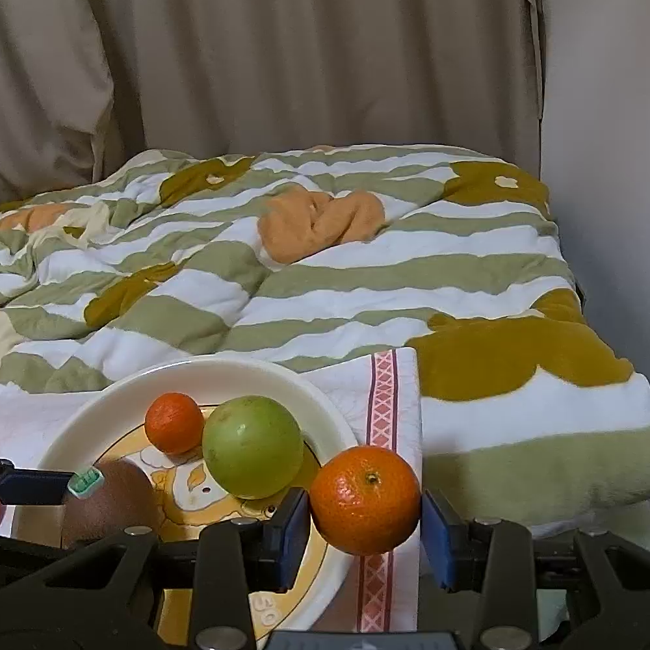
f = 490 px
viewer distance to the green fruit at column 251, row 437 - 23.1 cm
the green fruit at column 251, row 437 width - 5.1 cm
